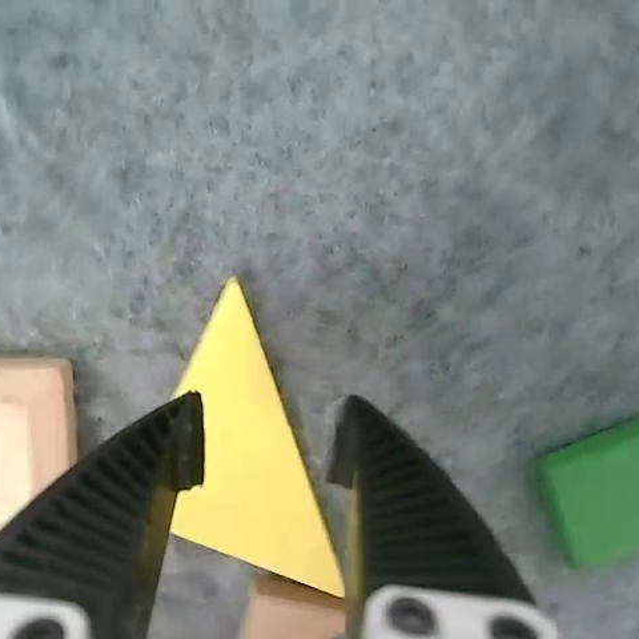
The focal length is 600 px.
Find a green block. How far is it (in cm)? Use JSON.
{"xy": [610, 485], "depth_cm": 16.5}
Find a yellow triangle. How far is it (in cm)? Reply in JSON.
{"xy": [244, 439], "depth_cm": 16.6}
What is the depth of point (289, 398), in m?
0.165
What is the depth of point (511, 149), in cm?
15.3
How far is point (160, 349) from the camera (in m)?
0.161
